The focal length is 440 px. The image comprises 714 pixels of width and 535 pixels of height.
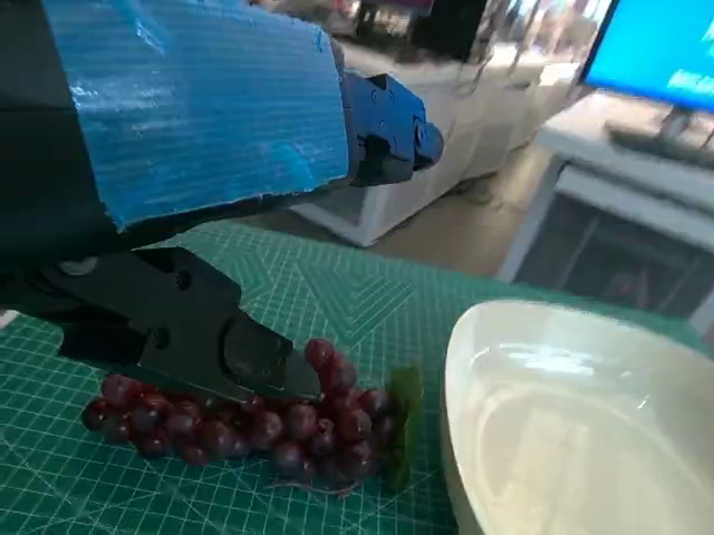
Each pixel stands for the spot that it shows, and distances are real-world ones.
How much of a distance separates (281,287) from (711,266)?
1.199m

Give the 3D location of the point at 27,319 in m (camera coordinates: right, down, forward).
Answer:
(-0.220, 0.033, 0.290)

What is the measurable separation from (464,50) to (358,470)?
177.2 cm

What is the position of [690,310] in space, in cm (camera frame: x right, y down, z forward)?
(89.6, 10.8, 115.9)

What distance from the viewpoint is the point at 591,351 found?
1.121ft

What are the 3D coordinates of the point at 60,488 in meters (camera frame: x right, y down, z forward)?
(-0.144, 0.107, 0.212)

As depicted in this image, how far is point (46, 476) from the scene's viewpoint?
8.46 inches

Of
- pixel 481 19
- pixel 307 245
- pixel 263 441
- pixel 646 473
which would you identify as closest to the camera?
pixel 263 441

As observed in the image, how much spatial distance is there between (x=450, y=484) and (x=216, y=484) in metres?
0.122

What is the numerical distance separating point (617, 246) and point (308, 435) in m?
1.201

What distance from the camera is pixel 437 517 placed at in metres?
0.241

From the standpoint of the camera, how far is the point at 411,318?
385 mm

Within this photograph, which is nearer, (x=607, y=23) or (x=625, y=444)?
(x=625, y=444)

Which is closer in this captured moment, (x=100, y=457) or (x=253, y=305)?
(x=100, y=457)

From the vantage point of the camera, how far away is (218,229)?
0.435 m

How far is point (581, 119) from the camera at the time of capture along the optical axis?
1.190m

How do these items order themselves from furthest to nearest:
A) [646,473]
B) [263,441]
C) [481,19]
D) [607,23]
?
[481,19] → [607,23] → [646,473] → [263,441]

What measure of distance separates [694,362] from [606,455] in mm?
95

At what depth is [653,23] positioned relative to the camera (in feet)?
3.220

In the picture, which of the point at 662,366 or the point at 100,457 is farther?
the point at 662,366

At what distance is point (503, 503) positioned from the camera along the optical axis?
253 millimetres

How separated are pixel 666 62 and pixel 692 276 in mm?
535

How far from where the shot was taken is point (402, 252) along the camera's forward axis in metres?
1.771
